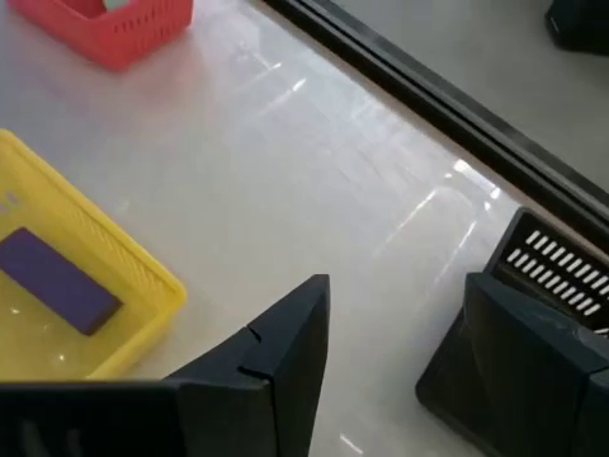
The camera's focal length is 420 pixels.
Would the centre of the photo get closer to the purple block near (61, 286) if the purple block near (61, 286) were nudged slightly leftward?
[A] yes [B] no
B
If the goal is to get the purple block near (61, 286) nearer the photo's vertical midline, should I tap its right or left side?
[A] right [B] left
B
